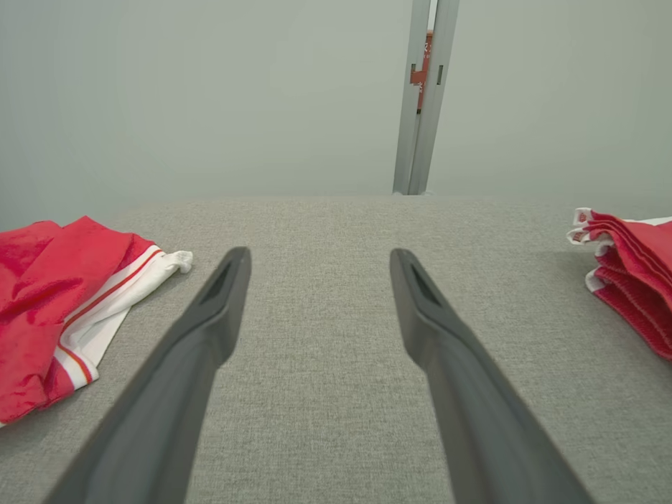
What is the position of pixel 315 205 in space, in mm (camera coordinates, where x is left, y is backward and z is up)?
(25, -434, 58)

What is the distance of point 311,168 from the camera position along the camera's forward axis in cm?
75.2

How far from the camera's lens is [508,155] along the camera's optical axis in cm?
76.7

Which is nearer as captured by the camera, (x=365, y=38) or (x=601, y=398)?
(x=601, y=398)

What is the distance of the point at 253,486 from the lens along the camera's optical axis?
6.99 inches

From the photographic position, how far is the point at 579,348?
0.830 ft

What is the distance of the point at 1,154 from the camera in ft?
2.216

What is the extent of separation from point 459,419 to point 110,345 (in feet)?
0.850

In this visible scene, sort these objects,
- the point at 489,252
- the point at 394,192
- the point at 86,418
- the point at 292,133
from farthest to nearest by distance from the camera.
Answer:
the point at 394,192, the point at 292,133, the point at 489,252, the point at 86,418

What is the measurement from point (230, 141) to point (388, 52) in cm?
35.1

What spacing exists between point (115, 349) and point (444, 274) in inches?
10.58

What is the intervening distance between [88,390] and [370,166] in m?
0.655

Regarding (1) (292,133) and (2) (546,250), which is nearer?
(2) (546,250)

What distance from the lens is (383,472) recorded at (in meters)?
0.186

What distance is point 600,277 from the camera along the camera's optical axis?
294 millimetres

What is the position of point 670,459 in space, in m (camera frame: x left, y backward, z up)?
(-0.183, -0.196, -0.113)

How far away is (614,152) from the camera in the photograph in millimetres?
780

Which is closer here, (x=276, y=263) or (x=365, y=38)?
(x=276, y=263)

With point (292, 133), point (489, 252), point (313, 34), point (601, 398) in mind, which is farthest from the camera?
point (292, 133)

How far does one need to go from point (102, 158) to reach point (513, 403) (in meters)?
0.858

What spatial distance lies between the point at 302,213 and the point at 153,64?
476 millimetres

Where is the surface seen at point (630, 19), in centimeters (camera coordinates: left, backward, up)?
(-54.4, -64.0, 42.8)

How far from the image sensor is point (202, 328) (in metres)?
0.074
